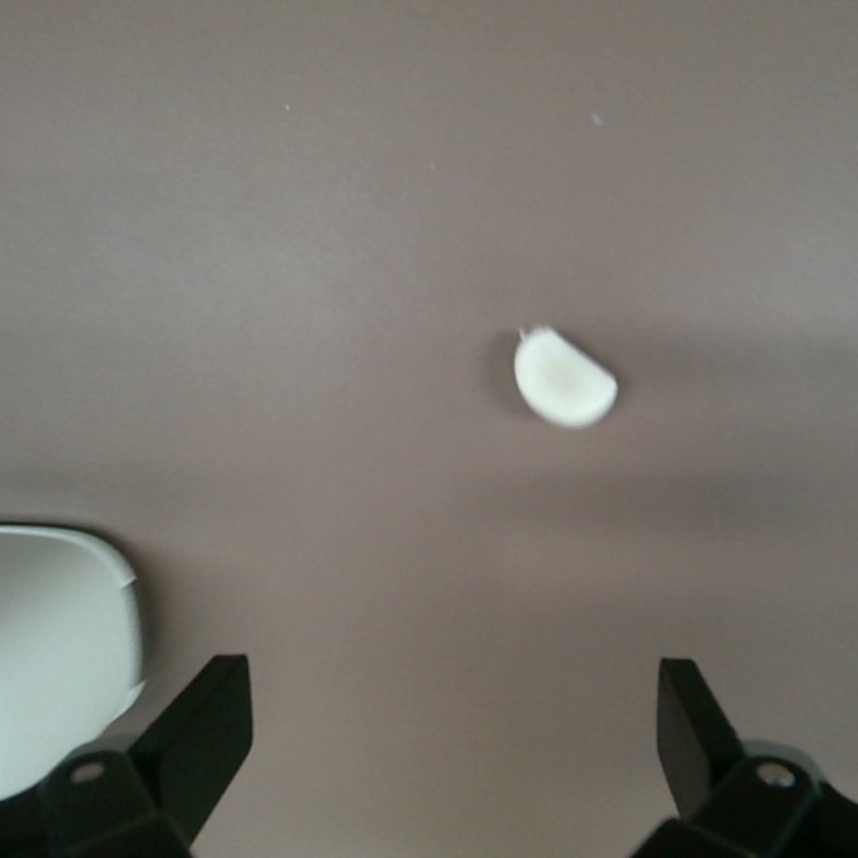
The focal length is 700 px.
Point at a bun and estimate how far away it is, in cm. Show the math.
Location: (563, 379)
Opposite edges: (515, 349), (604, 415)
Size in the image = √((604 - 515)² + (415 - 349)²) = 111 px
Physical size ≈ 6.5 cm
Distance = focal length × physical size / size in the image = 700 × 6.5 / 111 = 41.0 cm
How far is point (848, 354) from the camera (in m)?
0.44
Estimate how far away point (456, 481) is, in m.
0.45
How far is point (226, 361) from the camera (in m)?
0.43
